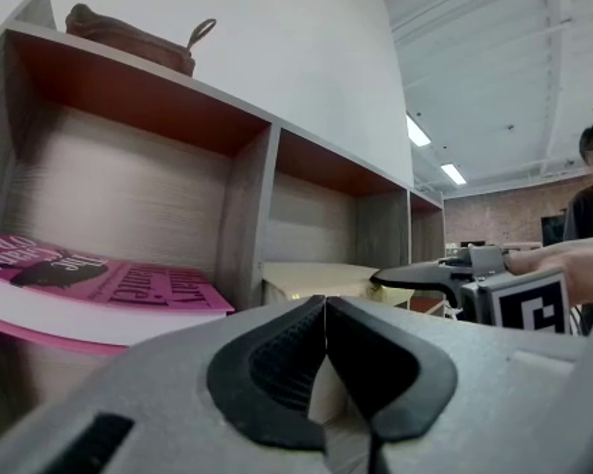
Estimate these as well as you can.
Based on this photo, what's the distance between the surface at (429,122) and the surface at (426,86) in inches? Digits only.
29.3

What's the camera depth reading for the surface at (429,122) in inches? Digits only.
85.6

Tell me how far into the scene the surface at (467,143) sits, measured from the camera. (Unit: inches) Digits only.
95.3

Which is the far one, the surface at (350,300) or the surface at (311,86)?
surface at (311,86)

